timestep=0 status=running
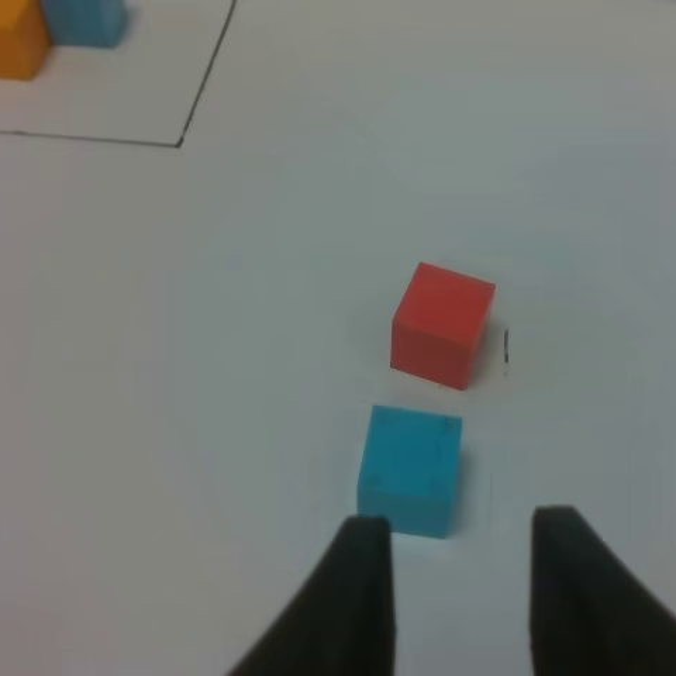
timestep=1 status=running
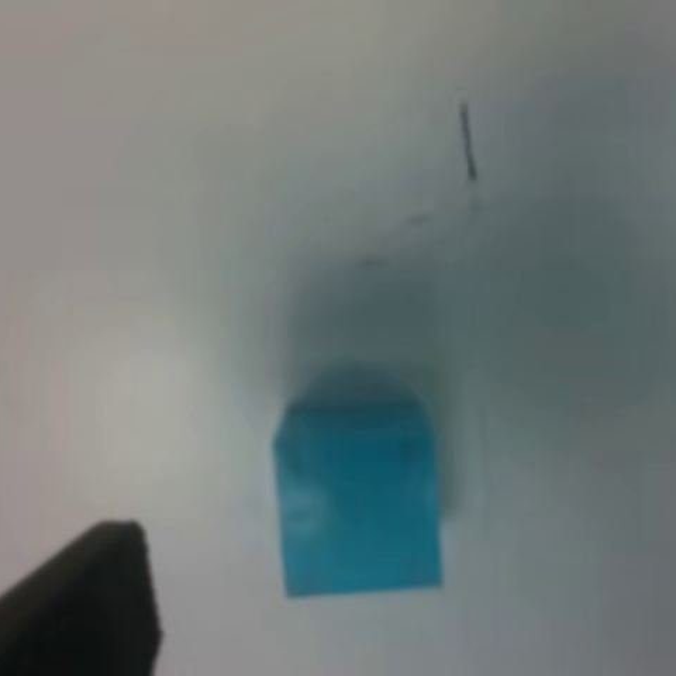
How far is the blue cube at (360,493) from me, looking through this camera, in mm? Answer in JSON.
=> {"estimate_mm": 213}
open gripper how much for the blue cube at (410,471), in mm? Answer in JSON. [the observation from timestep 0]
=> {"estimate_mm": 42}
